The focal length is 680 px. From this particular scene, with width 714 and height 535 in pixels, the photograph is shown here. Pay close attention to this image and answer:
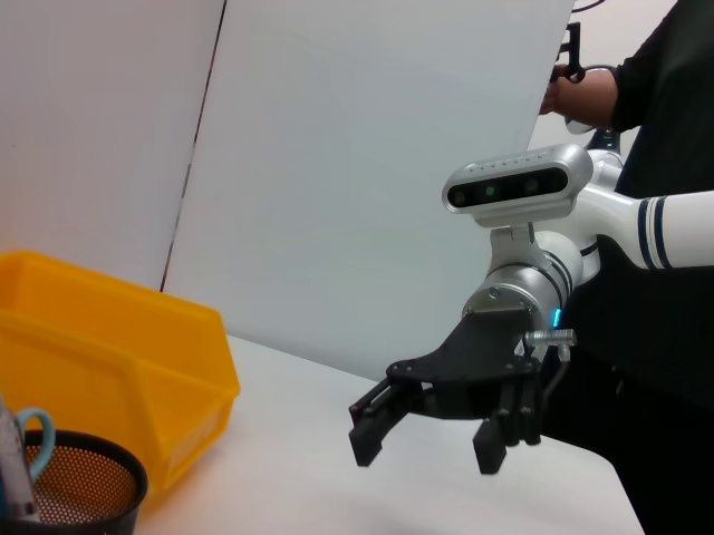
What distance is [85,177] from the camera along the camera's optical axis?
64.2cm

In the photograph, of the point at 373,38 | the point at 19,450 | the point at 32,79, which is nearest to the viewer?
the point at 19,450

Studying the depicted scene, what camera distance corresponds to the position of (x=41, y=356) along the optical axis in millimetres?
444

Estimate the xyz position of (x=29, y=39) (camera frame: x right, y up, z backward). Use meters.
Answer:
(-0.238, 0.173, -0.512)

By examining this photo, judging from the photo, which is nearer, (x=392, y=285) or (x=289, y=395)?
(x=289, y=395)

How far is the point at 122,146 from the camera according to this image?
688mm

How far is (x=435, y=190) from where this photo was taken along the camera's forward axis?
2.707 ft

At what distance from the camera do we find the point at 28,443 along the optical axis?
0.342 meters

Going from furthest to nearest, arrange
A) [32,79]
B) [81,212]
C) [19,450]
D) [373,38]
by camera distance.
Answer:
[373,38] > [81,212] > [32,79] > [19,450]

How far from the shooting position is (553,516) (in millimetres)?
628

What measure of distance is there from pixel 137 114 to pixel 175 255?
23.0 centimetres

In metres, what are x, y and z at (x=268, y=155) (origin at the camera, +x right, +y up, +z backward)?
(-0.100, 0.142, -0.838)

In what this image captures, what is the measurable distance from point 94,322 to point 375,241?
37.4cm

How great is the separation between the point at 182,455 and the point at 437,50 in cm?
54.2

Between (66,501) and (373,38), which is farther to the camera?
(373,38)

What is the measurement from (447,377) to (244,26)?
0.567m

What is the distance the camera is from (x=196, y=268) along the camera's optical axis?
87.9 cm

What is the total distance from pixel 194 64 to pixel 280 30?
0.358ft

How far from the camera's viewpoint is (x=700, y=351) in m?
0.867

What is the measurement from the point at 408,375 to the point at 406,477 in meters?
0.244

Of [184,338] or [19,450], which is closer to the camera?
[19,450]

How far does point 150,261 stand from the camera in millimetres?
832

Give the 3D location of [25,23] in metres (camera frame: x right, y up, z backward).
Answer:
(-0.238, 0.181, -0.503)
